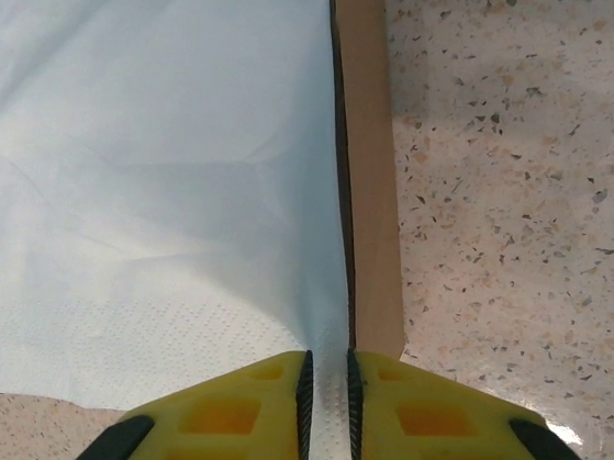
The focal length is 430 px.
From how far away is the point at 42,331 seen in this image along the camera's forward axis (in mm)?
142

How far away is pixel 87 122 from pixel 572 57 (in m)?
0.131

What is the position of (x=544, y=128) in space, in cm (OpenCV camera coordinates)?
(6.9, -2.9, 12.0)

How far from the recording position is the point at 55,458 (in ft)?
0.905

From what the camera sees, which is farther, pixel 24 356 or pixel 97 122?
pixel 24 356

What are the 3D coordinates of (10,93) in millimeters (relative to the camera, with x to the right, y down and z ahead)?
(-79, -36, 115)

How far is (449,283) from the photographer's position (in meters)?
0.144

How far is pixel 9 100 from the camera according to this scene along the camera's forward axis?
115mm

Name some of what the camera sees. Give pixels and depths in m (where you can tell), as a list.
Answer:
- white napkin (149, 172): 0.106 m
- brown cardboard strip (363, 172)

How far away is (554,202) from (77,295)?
14.6 centimetres

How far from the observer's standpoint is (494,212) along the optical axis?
0.432ft

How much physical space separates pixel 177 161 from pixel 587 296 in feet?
0.409

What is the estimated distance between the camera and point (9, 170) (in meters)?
0.125

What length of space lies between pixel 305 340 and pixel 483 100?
8.7cm

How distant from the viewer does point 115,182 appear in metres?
0.111

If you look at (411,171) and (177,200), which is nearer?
(177,200)

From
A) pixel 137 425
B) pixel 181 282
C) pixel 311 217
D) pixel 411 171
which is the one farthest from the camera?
pixel 411 171

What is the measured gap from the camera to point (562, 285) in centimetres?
12.9
